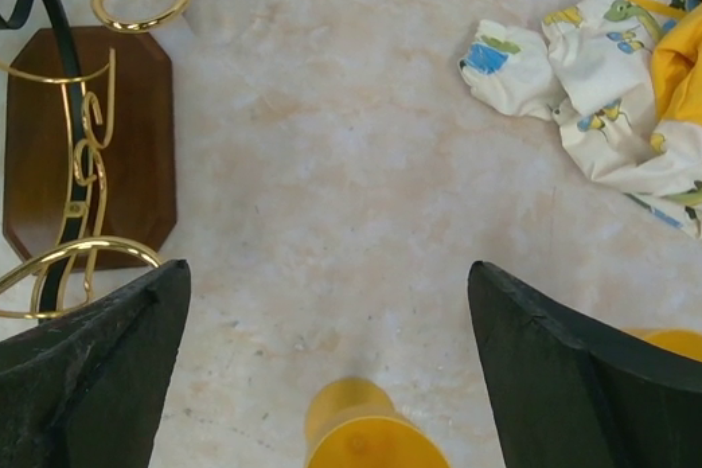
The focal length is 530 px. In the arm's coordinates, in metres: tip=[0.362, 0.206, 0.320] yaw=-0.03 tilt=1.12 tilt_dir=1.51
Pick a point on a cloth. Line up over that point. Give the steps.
Cloth: at (655, 94)
Where the gripper would land: (307, 305)
Gap right in the picture ≈ 0.282 m
Gap up in the picture ≈ 0.170 m
Picture right, in the arm's axes = (cos(yaw), sin(yaw)) = (cos(-0.03), sin(-0.03)) = (1.000, -0.030)
Picture up, in the arm's axes = (-sin(yaw), cos(yaw)) = (0.030, 1.000)
Move = gap right × picture right + gap up × picture up = 0.282 × (1.000, -0.030) + 0.170 × (0.030, 1.000) = (0.287, 0.162) m
New position = tip + move = (0.362, 0.206) + (0.287, 0.162) = (0.649, 0.368) m
Length of the move = √(0.287² + 0.162²) = 0.330 m
Already lined up (within 0.02 m)? 0.330 ≥ 0.02, so no
